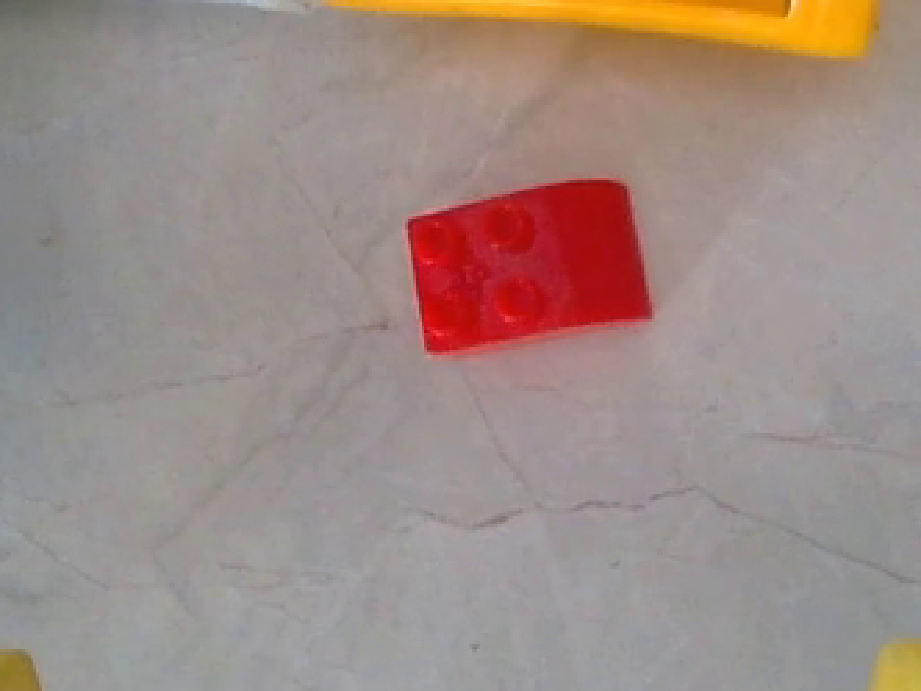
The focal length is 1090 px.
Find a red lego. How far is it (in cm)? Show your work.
Location: (531, 262)
Edge pixels: (417, 283), (636, 245)
Apparent span = √((636 - 417)² + (283 - 245)²) = 222 px
Actual span ≈ 4.9 cm
Depth = focal length × actual span / apparent span = 1090 × 4.9 / 222 = 24.1 cm
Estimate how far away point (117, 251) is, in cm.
29.9
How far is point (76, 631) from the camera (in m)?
0.293
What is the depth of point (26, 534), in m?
0.303
